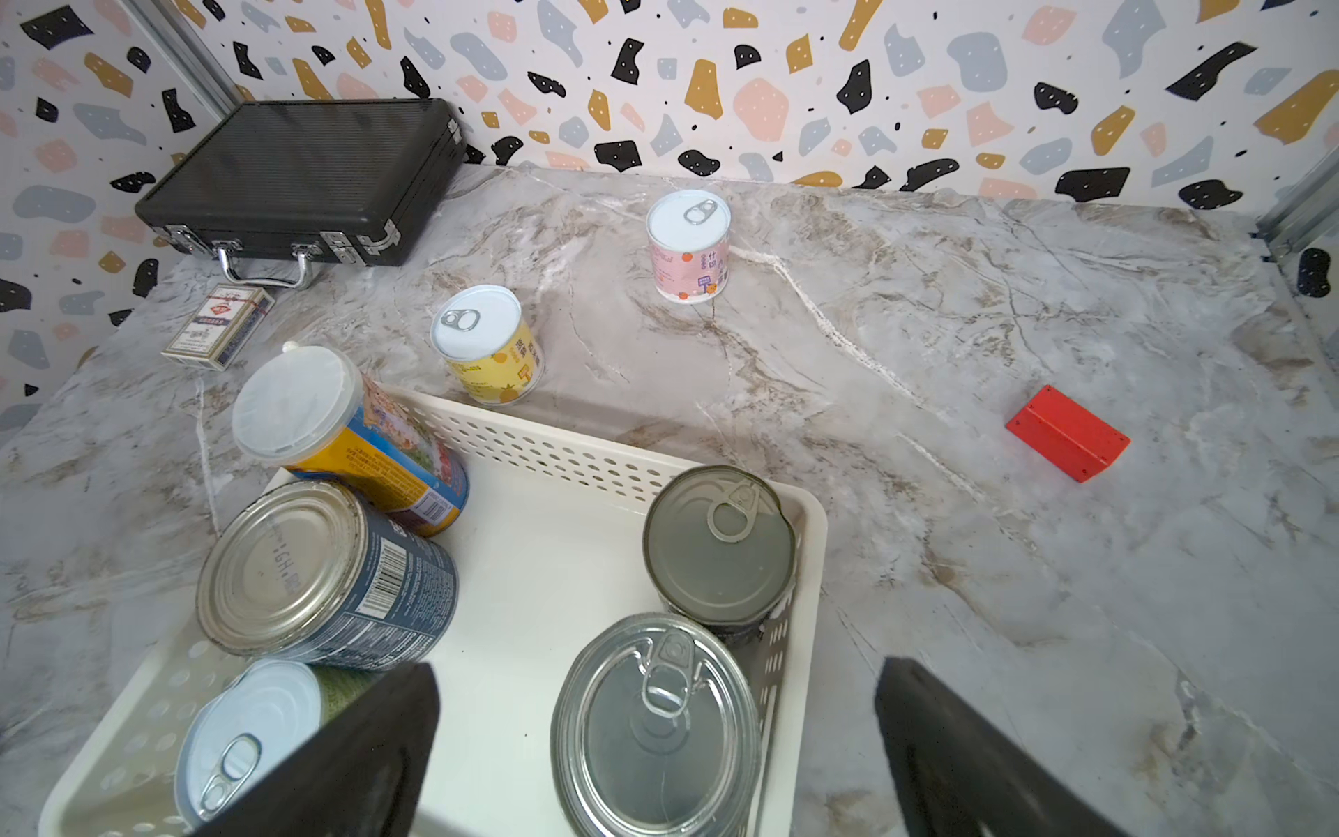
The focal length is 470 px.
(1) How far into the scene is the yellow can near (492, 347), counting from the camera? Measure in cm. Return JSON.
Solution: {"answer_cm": 36.7}
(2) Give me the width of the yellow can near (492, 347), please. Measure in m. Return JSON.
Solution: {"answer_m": 0.068}
